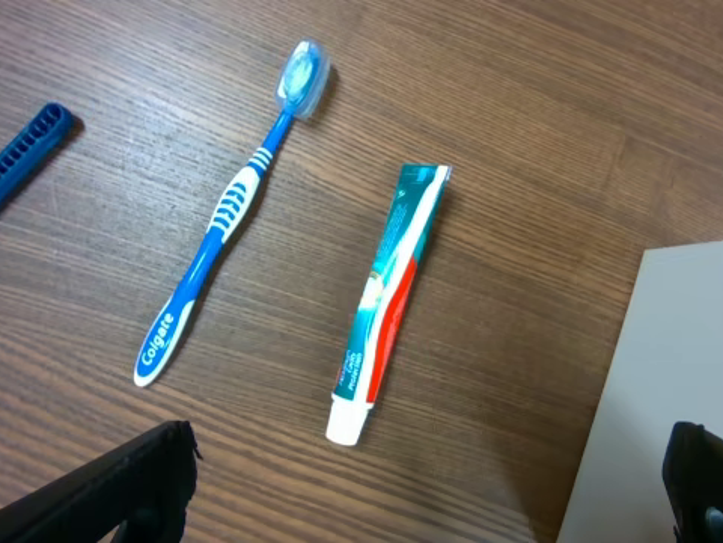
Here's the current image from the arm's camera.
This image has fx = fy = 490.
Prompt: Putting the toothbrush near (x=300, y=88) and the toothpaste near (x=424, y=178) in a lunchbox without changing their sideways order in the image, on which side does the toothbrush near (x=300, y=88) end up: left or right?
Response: Left.

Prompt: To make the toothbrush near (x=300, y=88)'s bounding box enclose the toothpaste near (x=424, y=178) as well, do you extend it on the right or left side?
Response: Right.

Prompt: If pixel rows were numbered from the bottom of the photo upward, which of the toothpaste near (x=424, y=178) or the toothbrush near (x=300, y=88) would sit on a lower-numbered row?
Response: The toothpaste.

